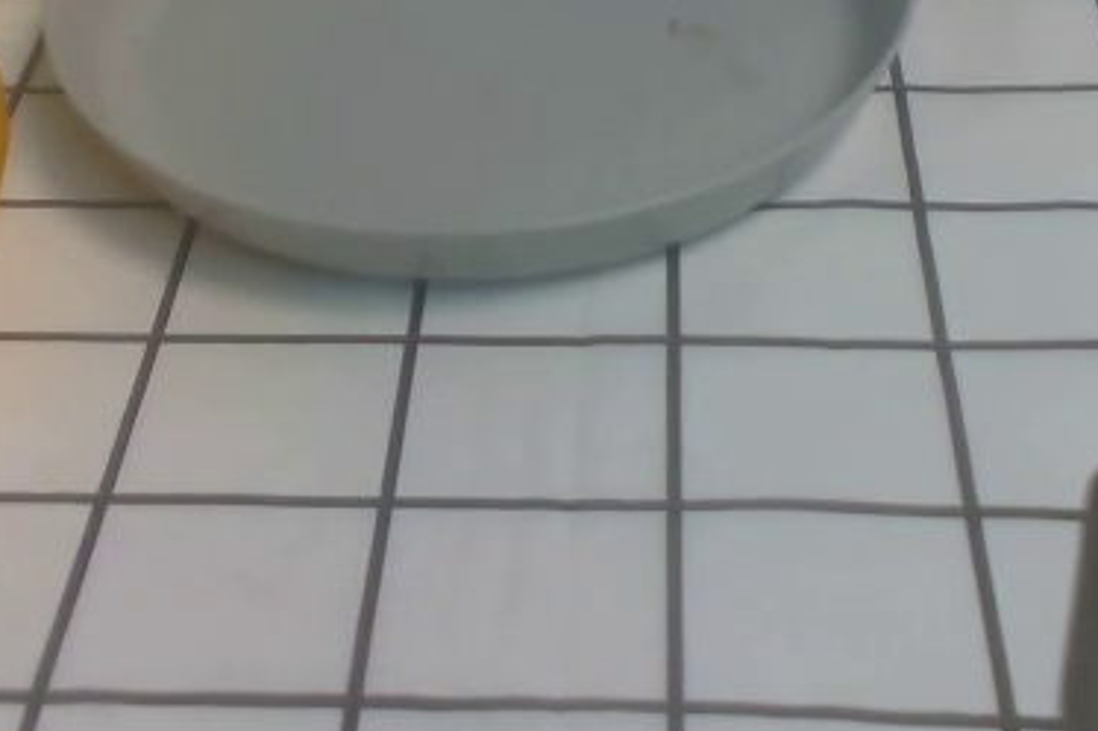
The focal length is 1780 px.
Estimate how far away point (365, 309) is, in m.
0.34
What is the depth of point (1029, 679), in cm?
27.2
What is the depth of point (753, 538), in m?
0.30
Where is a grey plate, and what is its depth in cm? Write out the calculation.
Pixel: (509, 22)
Endpoints: (48, 23), (905, 23)
Size in pixels = 905 - 48 = 857 px
Physical size ≈ 18.9 cm
Distance from the camera = focal length * physical size / size in pixels = 1780 * 18.9 / 857 = 39.3 cm
